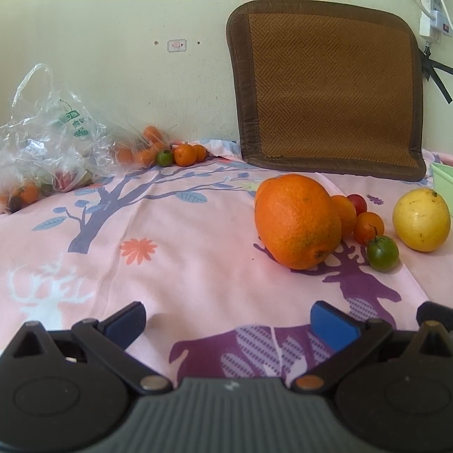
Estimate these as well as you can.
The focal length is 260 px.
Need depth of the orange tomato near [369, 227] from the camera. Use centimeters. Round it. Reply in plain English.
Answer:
The orange tomato near [369, 227] appears at a camera distance of 21cm.
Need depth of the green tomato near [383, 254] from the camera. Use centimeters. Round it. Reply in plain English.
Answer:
The green tomato near [383, 254] appears at a camera distance of 18cm.
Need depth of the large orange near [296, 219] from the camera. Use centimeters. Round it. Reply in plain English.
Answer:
The large orange near [296, 219] appears at a camera distance of 16cm.
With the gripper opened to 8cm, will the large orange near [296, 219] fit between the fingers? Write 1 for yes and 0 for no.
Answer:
1
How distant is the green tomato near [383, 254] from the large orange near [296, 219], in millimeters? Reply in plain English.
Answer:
The large orange near [296, 219] and the green tomato near [383, 254] are 82mm apart.
